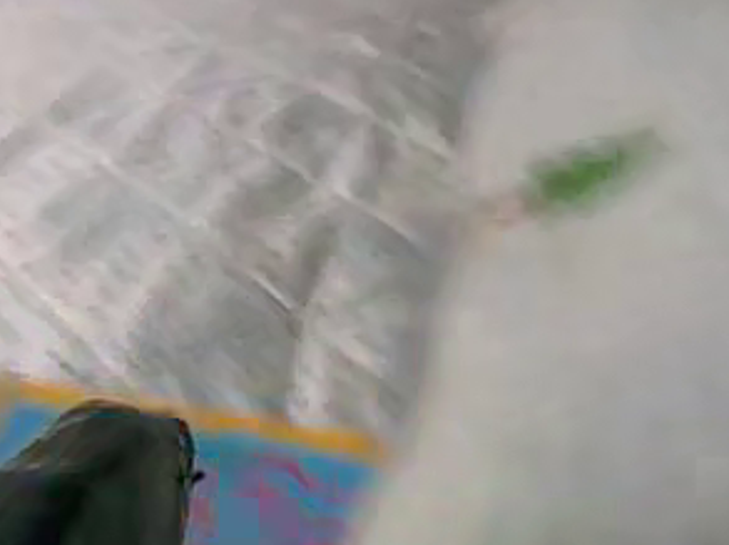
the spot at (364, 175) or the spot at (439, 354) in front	the spot at (439, 354)
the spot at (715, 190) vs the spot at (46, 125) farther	the spot at (46, 125)
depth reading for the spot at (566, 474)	20.6 centimeters
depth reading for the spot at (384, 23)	89.9 centimeters
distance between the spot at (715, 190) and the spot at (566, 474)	9.3 centimeters
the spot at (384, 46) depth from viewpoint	84.0 centimeters
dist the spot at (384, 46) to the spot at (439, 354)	61.7 centimeters
